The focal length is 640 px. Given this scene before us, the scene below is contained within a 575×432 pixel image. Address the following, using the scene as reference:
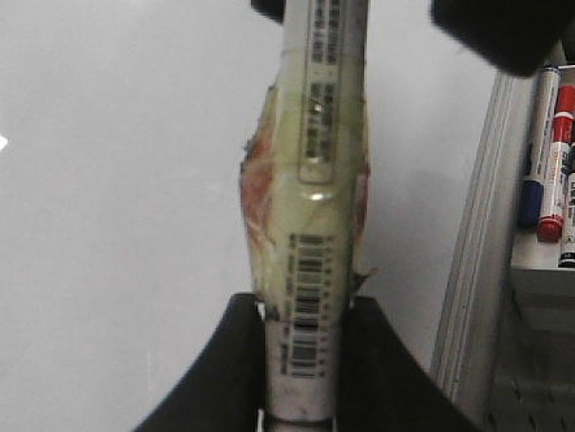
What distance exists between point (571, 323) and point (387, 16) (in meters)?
0.24

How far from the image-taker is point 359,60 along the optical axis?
0.323 feet

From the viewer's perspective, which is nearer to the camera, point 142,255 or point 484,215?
point 142,255

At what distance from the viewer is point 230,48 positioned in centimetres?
24.5

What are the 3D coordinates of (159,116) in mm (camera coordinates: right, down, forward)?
(-44, -34, 221)

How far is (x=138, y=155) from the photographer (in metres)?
0.21

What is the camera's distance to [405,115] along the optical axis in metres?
0.26

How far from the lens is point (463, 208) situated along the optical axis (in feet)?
0.81

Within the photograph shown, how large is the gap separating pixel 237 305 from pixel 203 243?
0.09 m

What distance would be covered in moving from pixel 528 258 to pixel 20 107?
0.32 metres

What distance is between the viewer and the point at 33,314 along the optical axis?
17.8cm

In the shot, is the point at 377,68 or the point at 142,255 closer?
the point at 142,255

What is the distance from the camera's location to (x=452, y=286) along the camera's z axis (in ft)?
0.74

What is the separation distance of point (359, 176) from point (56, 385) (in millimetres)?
111

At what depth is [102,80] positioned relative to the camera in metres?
0.22

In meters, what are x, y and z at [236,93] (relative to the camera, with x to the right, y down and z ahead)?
(-0.019, -0.046, 0.235)

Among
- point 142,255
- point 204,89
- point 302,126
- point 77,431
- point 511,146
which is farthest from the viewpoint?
point 511,146

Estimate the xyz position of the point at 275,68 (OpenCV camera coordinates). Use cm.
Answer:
(-0.5, -5.8, 24.7)

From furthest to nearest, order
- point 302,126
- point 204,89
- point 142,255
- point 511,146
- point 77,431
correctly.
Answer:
point 511,146 → point 204,89 → point 142,255 → point 77,431 → point 302,126

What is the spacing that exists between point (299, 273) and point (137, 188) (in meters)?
0.12

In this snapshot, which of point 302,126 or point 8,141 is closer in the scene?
point 302,126

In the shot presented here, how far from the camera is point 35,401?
0.17 metres
